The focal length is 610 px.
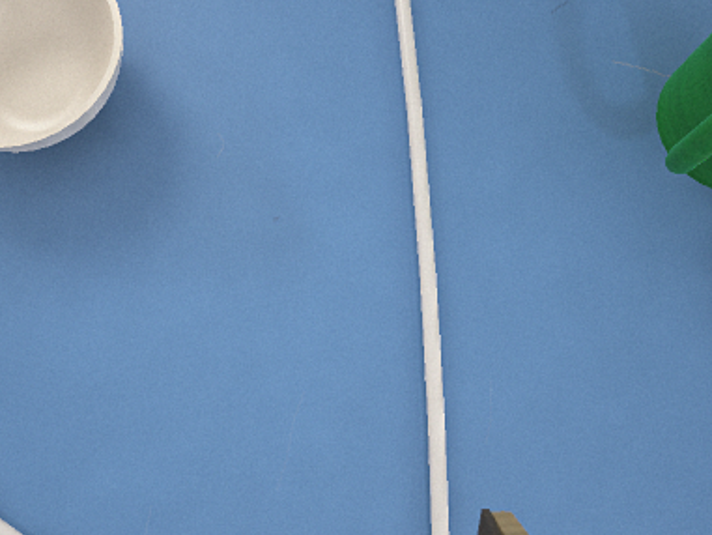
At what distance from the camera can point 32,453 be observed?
0.22 m

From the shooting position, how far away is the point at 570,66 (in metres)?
0.28

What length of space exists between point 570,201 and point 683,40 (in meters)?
0.09

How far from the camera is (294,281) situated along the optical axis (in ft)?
0.82

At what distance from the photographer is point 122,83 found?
0.27m

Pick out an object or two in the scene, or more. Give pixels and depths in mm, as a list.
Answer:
- bowl [12, 49]: 268 mm

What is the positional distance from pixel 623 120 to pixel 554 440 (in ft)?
0.45

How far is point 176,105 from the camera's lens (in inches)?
10.59

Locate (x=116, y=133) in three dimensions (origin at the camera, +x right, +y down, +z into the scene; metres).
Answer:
(-0.105, -0.058, 0.264)

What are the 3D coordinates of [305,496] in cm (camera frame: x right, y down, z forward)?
(-2.0, 8.8, 22.6)

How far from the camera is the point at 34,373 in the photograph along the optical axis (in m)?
0.23

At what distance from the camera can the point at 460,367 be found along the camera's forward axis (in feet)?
0.80

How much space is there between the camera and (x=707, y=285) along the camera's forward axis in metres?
0.26
